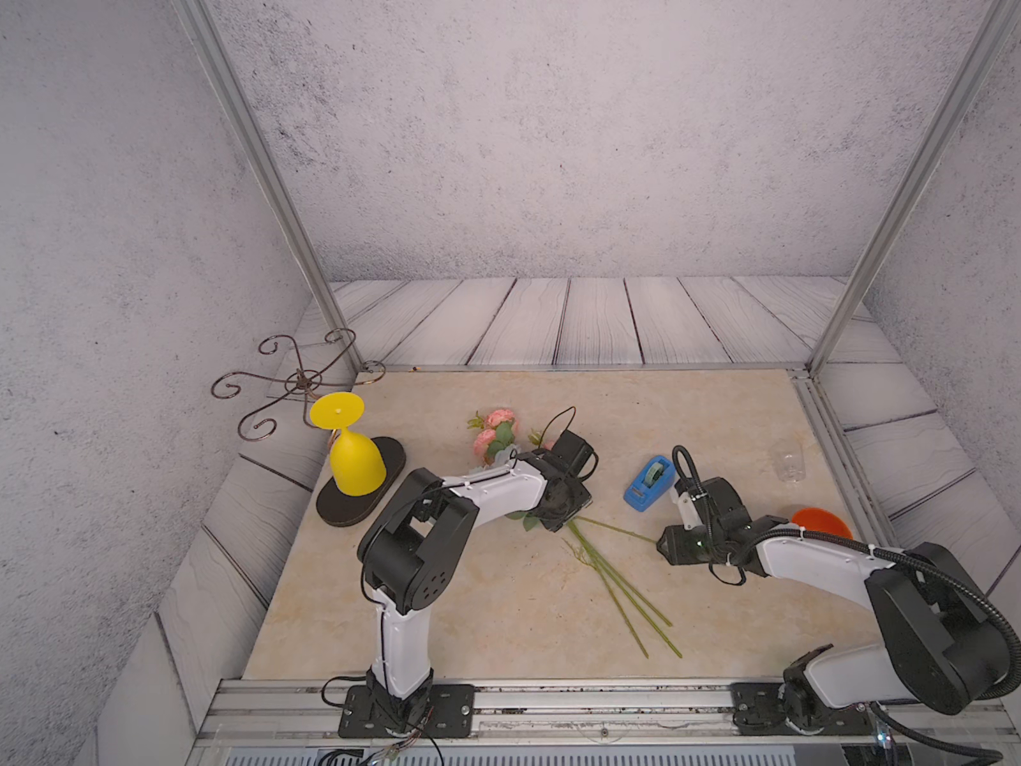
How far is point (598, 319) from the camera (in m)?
1.17
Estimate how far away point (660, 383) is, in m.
1.21
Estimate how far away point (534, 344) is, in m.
1.22
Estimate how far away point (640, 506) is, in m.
0.96
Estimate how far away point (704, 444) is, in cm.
108.9
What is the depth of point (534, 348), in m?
1.23
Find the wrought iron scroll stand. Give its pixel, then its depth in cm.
(304, 381), 77.4 cm
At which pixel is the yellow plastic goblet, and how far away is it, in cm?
(355, 464), 77.0 cm
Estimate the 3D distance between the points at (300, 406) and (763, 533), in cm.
70.3
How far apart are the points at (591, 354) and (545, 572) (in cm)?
57.7
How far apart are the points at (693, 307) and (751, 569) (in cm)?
66.9
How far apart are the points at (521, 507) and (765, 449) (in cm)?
63.7
